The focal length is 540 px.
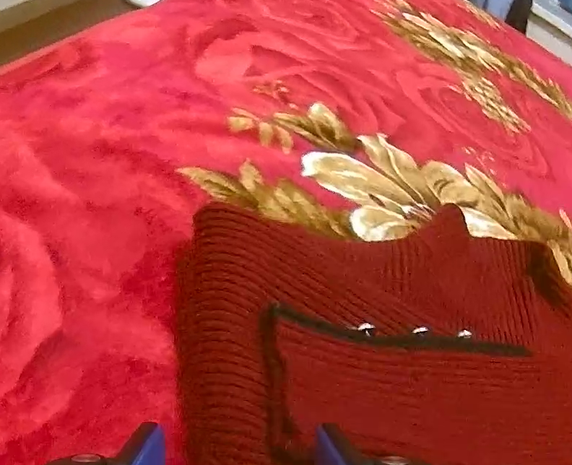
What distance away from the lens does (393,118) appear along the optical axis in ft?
1.712

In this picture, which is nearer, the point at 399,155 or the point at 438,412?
the point at 438,412

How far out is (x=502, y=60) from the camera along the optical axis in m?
0.907

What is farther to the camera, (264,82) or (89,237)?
(264,82)

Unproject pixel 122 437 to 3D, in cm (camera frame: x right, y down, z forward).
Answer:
(-6.7, 8.4, 20.3)

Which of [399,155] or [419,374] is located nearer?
[419,374]

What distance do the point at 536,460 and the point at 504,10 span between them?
168.1 centimetres

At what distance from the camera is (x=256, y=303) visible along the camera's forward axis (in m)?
0.239

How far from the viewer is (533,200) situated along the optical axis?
0.523 metres

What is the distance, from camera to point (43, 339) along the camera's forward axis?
22.2 cm

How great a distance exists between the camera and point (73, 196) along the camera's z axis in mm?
290

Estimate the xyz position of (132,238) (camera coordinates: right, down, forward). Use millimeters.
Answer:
(-83, 2, 285)

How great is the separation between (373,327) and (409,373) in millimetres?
30

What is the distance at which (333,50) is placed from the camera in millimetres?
599

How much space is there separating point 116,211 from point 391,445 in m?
0.193

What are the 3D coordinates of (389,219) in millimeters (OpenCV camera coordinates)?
(76, -10, 393)

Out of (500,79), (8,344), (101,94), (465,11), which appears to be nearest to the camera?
(8,344)

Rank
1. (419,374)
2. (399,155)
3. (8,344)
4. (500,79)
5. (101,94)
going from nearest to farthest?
(8,344), (419,374), (101,94), (399,155), (500,79)

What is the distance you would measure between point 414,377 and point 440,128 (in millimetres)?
374

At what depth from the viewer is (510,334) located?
12.79 inches

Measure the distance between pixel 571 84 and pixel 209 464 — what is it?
3.872 ft

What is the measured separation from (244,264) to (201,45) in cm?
31.9

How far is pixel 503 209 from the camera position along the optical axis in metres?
0.478
